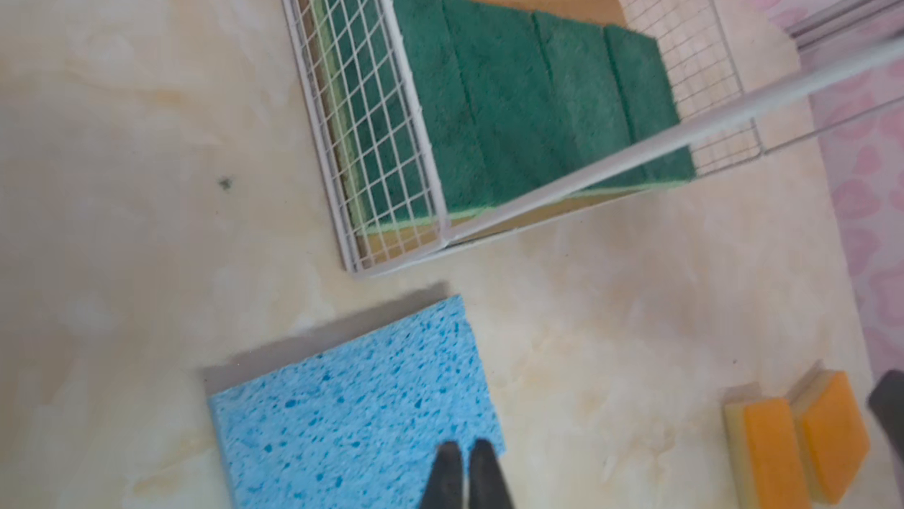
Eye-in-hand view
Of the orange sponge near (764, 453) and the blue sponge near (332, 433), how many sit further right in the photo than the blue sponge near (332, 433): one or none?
one
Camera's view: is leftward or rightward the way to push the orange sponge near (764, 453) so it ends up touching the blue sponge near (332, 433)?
leftward
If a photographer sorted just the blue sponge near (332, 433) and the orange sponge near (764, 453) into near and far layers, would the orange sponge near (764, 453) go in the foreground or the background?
the background
